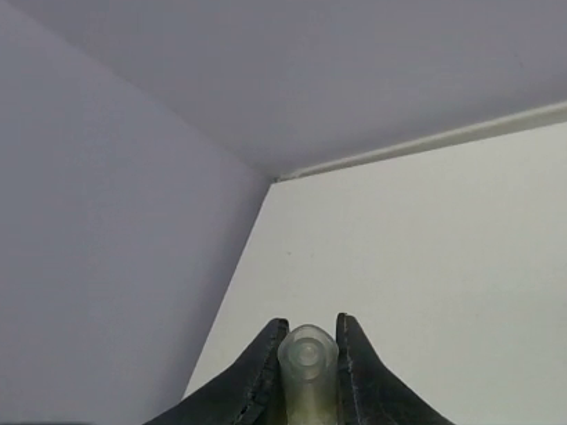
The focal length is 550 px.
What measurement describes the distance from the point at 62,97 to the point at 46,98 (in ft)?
0.07

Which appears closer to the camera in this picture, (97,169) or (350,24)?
(350,24)

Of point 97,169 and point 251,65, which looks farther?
point 97,169

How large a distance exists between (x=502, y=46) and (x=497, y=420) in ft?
1.07

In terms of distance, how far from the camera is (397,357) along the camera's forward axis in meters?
0.52

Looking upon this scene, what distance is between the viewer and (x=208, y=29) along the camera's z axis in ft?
2.09

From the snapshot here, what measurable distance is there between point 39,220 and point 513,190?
0.58 m

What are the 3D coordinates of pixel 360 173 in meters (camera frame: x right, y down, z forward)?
(0.104, -0.051, 0.735)

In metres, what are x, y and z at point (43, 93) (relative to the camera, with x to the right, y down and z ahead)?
(-0.310, -0.153, 0.752)

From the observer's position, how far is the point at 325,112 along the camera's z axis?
70.1 centimetres

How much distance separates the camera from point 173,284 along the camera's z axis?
2.737 ft

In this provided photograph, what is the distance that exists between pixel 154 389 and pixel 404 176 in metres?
0.48

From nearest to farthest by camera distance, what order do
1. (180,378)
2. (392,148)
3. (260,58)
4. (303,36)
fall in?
1. (303,36)
2. (260,58)
3. (392,148)
4. (180,378)

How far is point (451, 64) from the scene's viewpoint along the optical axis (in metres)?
0.54

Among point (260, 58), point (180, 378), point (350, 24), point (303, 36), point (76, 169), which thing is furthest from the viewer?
point (180, 378)

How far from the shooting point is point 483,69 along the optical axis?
0.53 m

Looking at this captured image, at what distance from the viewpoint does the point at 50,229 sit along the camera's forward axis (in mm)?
744

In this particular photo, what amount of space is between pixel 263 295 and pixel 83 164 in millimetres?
302

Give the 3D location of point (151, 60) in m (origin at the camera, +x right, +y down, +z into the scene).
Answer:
(-0.168, -0.195, 0.740)

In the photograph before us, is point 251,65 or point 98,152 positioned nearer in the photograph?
point 251,65

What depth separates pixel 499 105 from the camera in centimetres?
56.0

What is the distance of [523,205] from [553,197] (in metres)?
0.03

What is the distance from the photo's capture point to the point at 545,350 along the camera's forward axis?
1.328ft
